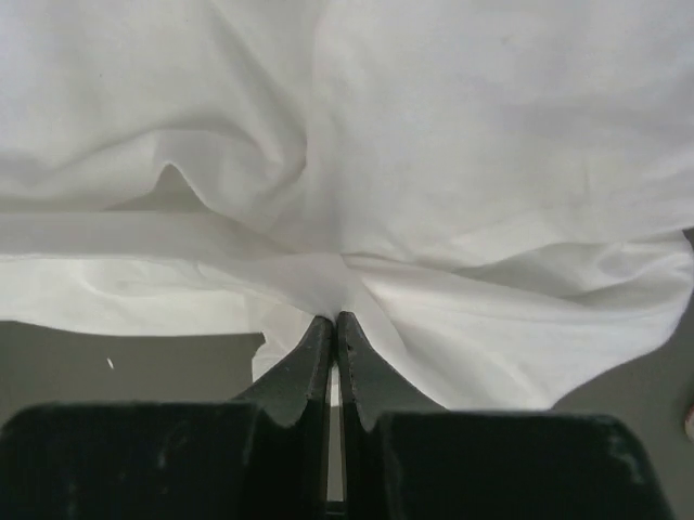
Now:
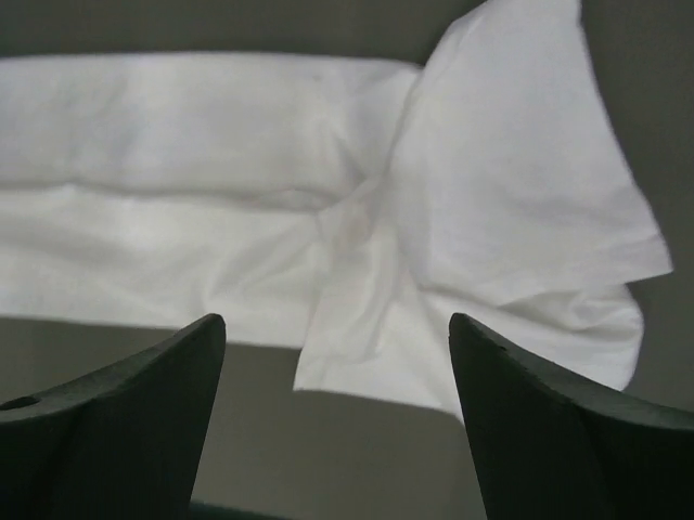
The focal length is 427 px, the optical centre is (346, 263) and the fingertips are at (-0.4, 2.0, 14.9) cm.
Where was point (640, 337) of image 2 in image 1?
[688, 294]
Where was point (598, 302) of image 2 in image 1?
[638, 247]
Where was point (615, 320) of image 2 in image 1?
[655, 270]
